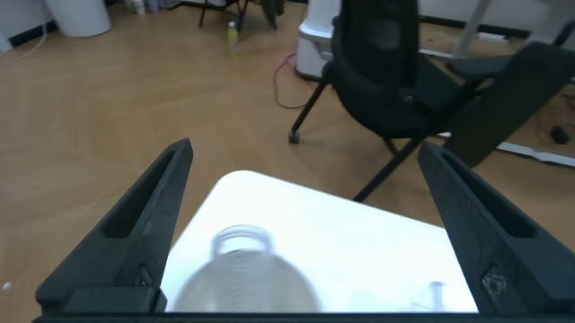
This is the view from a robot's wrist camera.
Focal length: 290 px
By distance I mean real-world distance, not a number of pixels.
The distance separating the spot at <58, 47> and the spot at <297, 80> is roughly 1.69 meters.
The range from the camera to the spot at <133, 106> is 1.55 meters.
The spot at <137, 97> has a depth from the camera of 1.62 meters.
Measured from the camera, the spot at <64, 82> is 1.70 meters away.
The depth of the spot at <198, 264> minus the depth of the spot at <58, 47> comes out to -1.76 meters.
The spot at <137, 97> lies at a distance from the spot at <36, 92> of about 0.58 meters.
